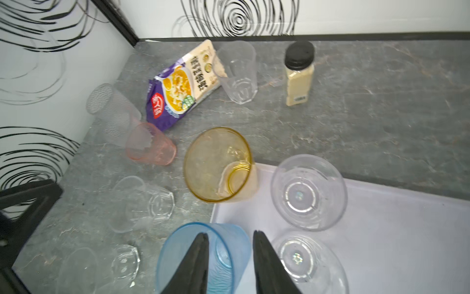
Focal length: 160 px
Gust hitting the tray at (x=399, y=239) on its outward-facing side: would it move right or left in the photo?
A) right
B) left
B)
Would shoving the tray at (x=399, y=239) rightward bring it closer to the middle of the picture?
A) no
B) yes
A)
